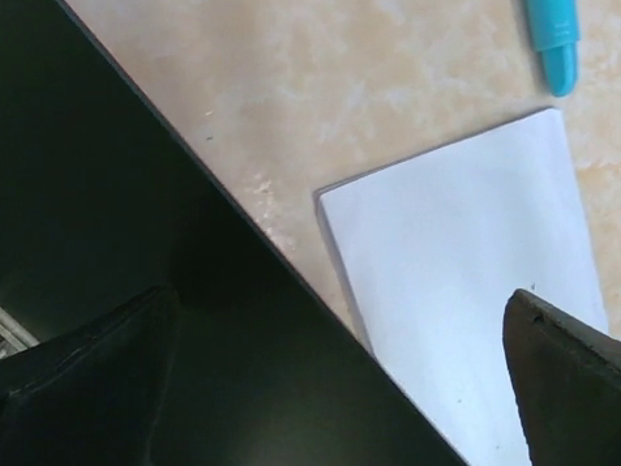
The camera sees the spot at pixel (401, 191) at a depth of 377 mm.
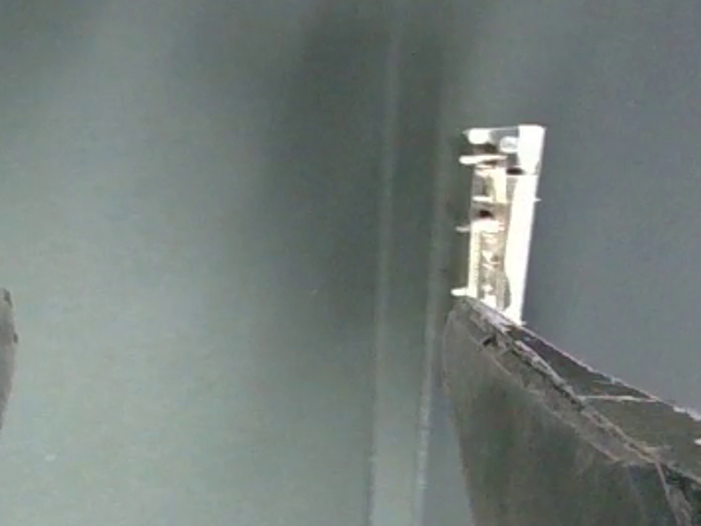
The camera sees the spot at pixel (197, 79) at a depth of 249 mm.
